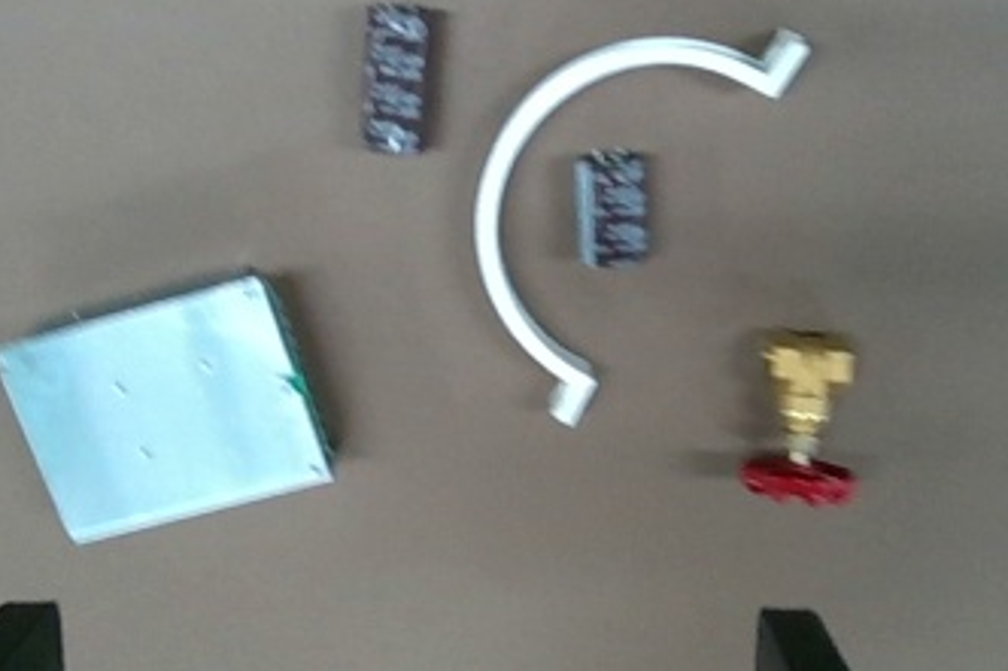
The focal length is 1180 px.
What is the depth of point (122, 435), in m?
0.532
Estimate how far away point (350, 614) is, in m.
0.593
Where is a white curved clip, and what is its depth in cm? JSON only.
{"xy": [787, 50], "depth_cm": 48.9}
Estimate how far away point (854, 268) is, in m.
0.537
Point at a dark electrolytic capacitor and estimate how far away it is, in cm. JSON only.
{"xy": [611, 177], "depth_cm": 50.4}
